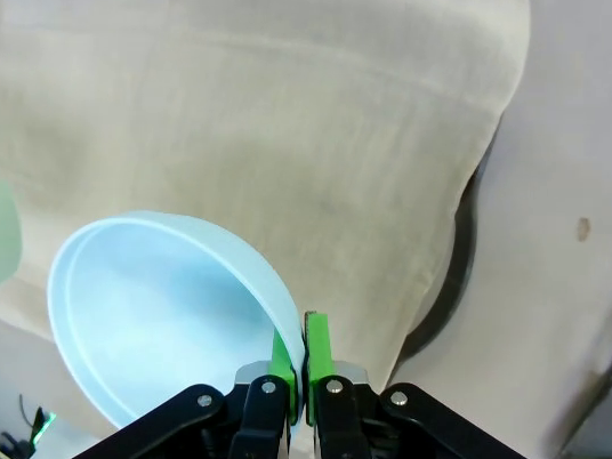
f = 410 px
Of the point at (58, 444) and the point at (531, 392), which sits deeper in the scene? The point at (58, 444)
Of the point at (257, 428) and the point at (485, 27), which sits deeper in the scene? The point at (485, 27)
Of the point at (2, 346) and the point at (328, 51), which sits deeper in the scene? The point at (2, 346)
